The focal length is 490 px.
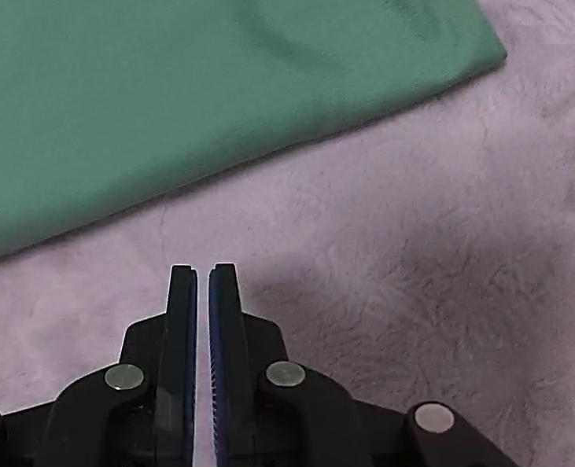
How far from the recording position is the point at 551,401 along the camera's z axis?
0.504 ft

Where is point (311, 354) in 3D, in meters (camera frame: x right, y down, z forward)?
(0.009, 0.042, 0.166)

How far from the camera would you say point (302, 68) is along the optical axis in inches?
6.41

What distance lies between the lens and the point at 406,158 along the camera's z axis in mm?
161

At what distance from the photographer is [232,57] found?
16.7cm

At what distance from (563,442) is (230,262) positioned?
0.149m

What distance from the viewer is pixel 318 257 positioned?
165 mm

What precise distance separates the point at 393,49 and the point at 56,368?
18.1cm

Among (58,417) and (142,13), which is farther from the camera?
(142,13)

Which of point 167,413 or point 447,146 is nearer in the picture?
point 167,413

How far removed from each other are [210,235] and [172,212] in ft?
0.054

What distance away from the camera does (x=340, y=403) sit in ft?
0.253

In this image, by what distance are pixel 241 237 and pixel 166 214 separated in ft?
0.097

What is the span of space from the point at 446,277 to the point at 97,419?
0.405 ft

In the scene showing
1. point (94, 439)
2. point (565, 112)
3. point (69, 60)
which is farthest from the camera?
point (69, 60)

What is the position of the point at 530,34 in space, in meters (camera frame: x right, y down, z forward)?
(0.092, -0.067, 0.150)

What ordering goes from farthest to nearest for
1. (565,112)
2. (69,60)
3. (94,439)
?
(69,60) > (565,112) > (94,439)

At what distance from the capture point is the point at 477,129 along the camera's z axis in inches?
6.15

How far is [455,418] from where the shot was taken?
74 millimetres

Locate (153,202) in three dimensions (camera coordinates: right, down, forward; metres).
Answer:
(-0.049, -0.011, 0.174)

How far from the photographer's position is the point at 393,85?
0.517ft
